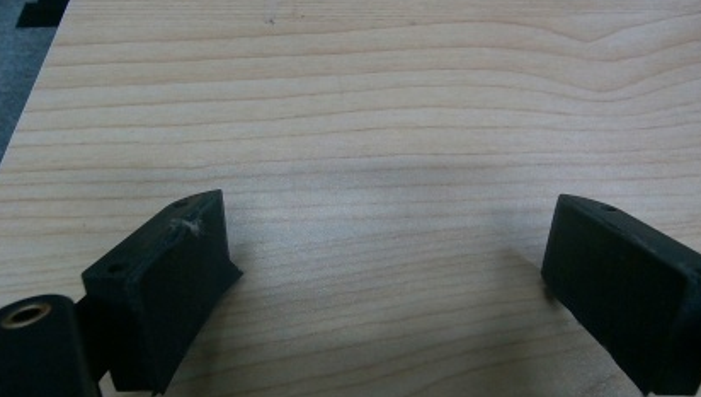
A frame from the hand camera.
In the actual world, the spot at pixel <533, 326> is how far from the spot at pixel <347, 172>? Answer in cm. 6.8
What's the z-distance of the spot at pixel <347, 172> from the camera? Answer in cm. 11.7
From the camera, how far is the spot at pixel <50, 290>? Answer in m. 0.102
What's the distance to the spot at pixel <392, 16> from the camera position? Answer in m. 0.147
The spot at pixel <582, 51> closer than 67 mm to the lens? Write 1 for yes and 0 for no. 0
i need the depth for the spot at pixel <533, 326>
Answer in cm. 9.6
